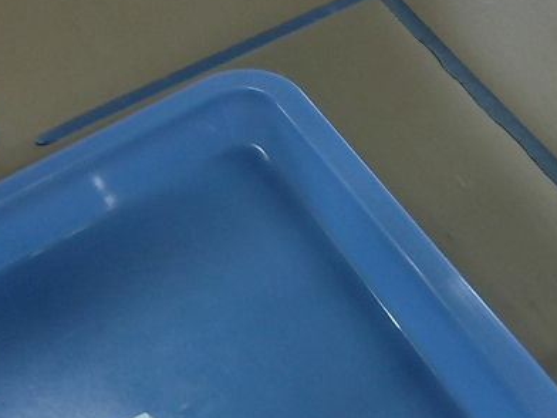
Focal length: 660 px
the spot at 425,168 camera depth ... 13 inches
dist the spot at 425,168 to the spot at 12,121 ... 9 inches
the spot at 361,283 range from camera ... 11 inches
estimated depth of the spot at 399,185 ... 12 inches
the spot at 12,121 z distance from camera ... 15 inches
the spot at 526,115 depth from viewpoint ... 13 inches
